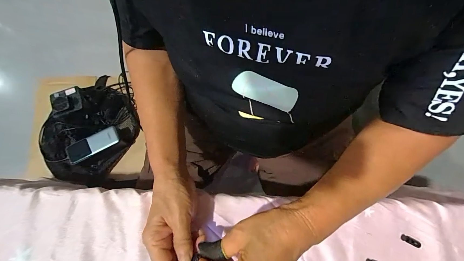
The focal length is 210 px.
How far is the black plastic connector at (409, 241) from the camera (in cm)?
31.1
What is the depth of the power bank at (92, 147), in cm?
53.8
